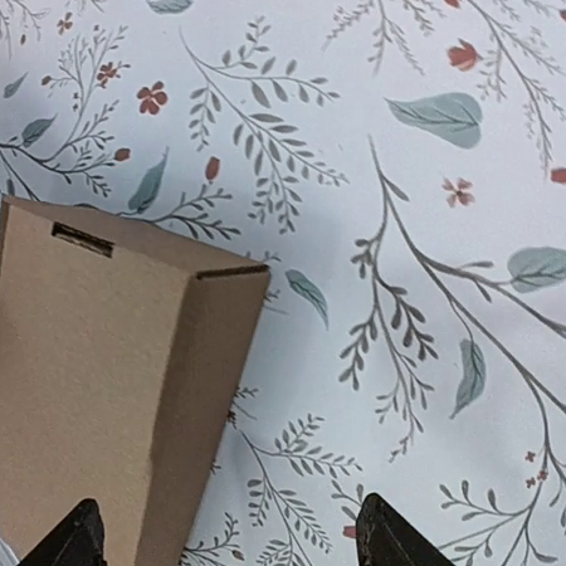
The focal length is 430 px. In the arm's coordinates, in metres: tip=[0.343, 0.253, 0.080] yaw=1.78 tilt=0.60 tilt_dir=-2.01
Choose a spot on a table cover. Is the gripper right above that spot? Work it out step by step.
Table cover: pixel (416, 156)
Where the gripper would land: (318, 423)
Gap right in the image ≈ 0.037 m
Gap up in the image ≈ 0.095 m
Image right, in the arm's axes = (cos(yaw), sin(yaw)) = (cos(1.78), sin(1.78)) = (-0.208, 0.978)
Image up, in the arm's axes = (-sin(yaw), cos(yaw)) = (-0.978, -0.208)
Move = gap right * image right + gap up * image up = 0.037 * (-0.208, 0.978) + 0.095 * (-0.978, -0.208) = (-0.101, 0.016) m
Target = tip + move = (0.343, 0.253) + (-0.101, 0.016) = (0.242, 0.269) m
Length of the move = sqrt((-0.101)^2 + 0.016^2) = 0.102 m
Lined up (within 0.02 m)? 0.102 >= 0.02, so no
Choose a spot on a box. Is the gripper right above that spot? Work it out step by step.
Box: pixel (123, 320)
Where the gripper would land: (318, 423)
Gap right in the image ≈ -0.044 m
Gap up in the image ≈ 0.044 m
Image right, in the arm's axes = (cos(yaw), sin(yaw)) = (cos(1.78), sin(1.78)) = (-0.208, 0.978)
Image up, in the arm's axes = (-sin(yaw), cos(yaw)) = (-0.978, -0.208)
Move = gap right * image right + gap up * image up = -0.044 * (-0.208, 0.978) + 0.044 * (-0.978, -0.208) = (-0.034, -0.052) m
Target = tip + move = (0.343, 0.253) + (-0.034, -0.052) = (0.309, 0.201) m
Length of the move = sqrt((-0.034)^2 + (-0.052)^2) = 0.062 m
Lined up (within 0.02 m)? 0.062 >= 0.02, so no
